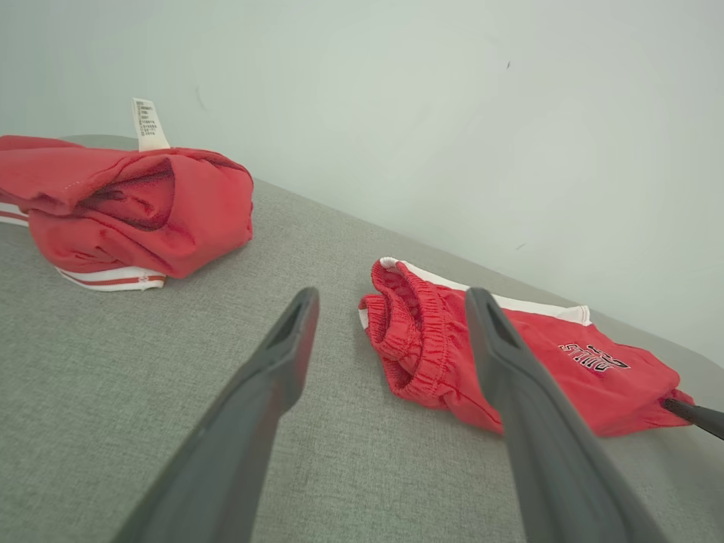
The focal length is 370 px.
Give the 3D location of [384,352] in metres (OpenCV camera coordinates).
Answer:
(0.014, 0.051, 0.235)

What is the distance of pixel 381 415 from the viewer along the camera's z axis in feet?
0.752

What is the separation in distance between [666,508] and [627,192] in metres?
0.514

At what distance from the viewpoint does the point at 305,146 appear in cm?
57.5

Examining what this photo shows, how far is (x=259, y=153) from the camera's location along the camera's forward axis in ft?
1.916

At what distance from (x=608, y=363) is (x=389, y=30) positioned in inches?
18.98

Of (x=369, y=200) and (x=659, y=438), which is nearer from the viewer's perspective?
(x=659, y=438)

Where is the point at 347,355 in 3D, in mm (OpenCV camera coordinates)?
(-10, 58, 256)

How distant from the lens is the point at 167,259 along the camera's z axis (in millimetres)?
228

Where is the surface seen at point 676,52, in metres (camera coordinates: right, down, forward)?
(0.459, -0.321, 0.480)

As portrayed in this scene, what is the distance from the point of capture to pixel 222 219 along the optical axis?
0.824ft

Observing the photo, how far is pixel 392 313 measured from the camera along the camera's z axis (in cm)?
25.0

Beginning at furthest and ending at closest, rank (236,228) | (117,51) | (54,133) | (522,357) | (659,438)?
(54,133) > (117,51) > (659,438) > (236,228) > (522,357)

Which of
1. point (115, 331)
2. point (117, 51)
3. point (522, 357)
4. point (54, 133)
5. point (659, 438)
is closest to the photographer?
point (522, 357)

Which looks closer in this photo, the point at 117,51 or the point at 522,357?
the point at 522,357

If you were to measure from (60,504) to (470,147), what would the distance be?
582mm

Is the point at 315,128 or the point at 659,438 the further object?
the point at 315,128

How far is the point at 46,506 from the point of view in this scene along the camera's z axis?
152 millimetres

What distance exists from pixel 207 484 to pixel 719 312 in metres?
1.023

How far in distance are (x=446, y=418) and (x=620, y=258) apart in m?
0.608

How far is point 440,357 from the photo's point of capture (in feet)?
0.729

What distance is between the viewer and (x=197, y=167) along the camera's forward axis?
24.3 cm

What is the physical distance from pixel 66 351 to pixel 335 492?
158 millimetres
